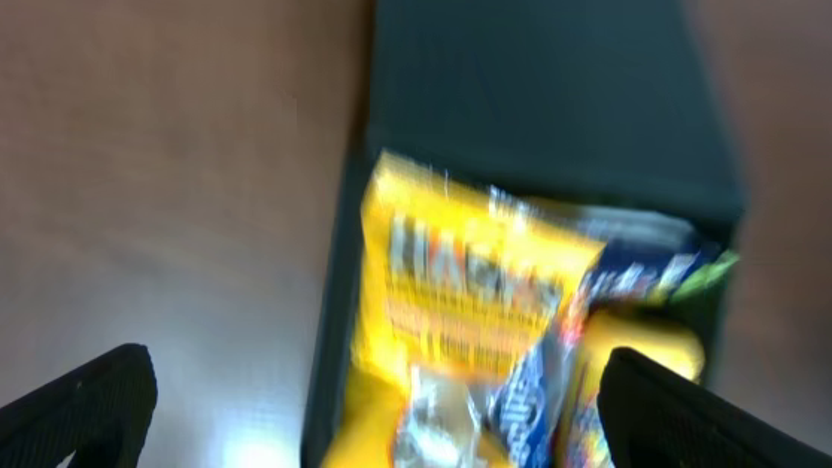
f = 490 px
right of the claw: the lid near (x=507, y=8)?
yes
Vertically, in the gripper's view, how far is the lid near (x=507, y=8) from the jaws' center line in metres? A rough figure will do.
up 0.05
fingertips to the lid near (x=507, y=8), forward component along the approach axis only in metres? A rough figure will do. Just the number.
0.25
